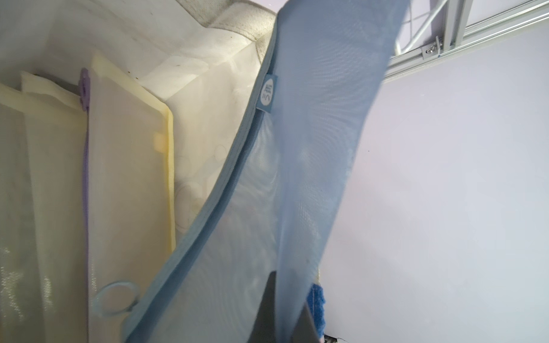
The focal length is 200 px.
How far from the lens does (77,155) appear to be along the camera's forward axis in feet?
0.546

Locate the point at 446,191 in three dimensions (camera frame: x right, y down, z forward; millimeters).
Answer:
(396, 42, 461)

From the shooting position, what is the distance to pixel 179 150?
26.3cm

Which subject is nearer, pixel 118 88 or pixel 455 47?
pixel 118 88

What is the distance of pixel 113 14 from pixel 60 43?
0.050 m

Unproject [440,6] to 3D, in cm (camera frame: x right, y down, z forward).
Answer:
(27.1, -25.3, 32.1)

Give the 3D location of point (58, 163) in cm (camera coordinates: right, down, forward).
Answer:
(-16.4, -0.6, 15.6)

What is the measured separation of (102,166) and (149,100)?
0.085 metres

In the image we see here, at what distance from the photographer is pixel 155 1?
0.115 m

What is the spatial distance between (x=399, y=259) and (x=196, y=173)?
54.5 centimetres

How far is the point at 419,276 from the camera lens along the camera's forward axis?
1.655ft

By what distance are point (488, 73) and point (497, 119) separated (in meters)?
0.091

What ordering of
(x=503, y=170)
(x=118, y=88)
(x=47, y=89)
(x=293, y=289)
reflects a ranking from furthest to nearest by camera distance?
(x=503, y=170), (x=118, y=88), (x=47, y=89), (x=293, y=289)

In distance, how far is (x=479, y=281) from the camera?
0.443 metres

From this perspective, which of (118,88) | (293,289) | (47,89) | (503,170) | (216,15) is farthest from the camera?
(503,170)

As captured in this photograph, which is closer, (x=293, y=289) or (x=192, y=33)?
(x=293, y=289)

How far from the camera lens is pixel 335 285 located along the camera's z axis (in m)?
0.629

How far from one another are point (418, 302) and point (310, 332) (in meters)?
0.629

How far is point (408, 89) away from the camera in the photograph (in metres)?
0.484

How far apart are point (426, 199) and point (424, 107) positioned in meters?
0.205

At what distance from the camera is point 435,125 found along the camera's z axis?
462 mm

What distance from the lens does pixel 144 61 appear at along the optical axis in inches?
6.50
